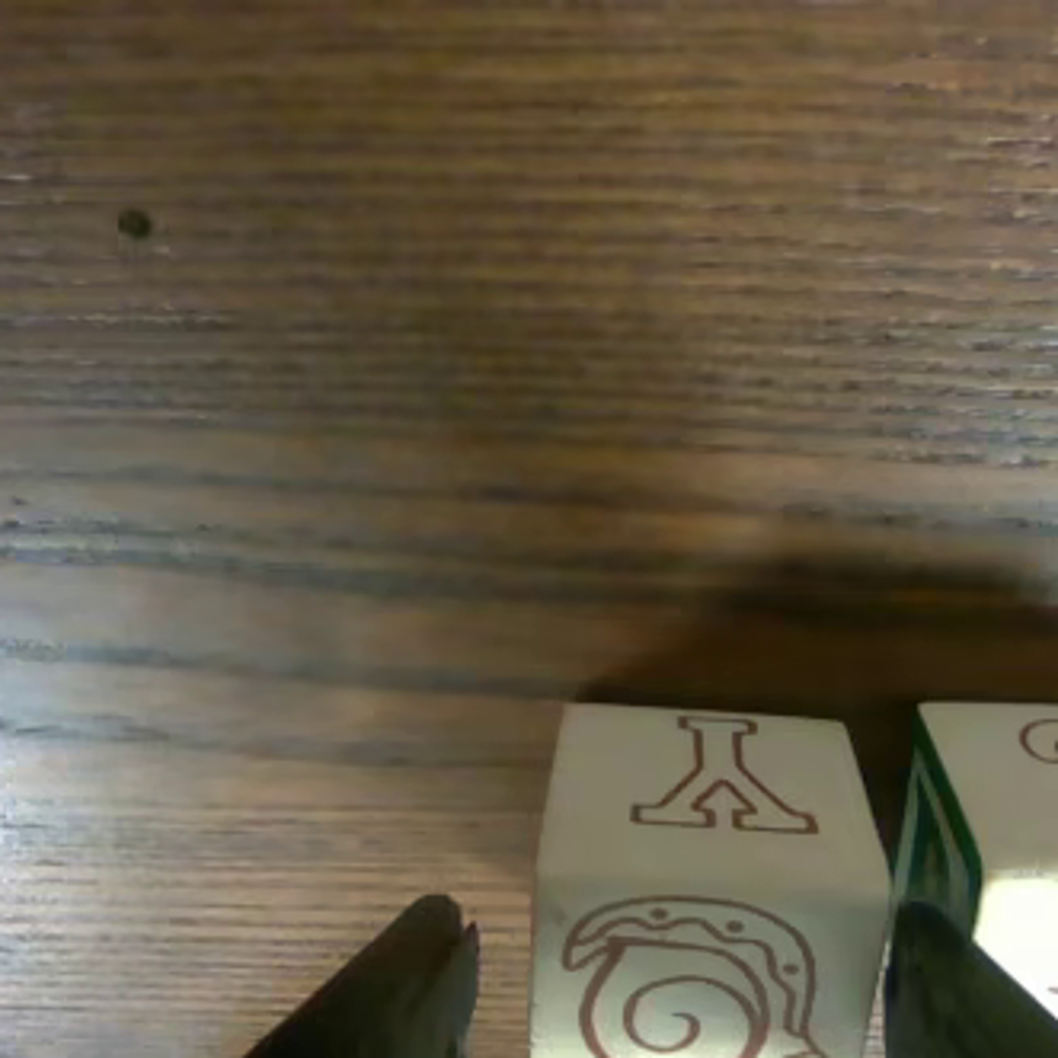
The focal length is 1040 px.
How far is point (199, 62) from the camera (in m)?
0.091
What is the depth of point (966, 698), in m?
0.114
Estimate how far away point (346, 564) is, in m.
0.109
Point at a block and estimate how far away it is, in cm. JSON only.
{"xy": [714, 861], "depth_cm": 8.9}
